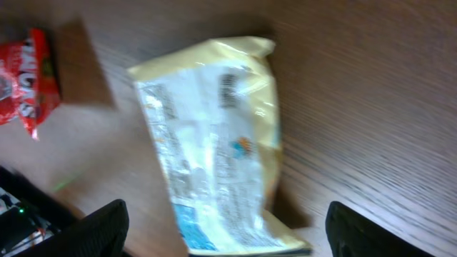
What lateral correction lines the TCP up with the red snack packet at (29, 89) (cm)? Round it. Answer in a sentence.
That's 21 cm to the left.
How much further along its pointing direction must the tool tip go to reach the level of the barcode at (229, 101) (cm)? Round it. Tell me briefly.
9 cm or so.
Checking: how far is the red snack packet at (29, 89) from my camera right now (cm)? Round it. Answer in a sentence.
It's roughly 25 cm from the lens.
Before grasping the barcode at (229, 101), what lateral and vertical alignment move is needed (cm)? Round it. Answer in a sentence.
Go 0 cm to the right and 2 cm up.
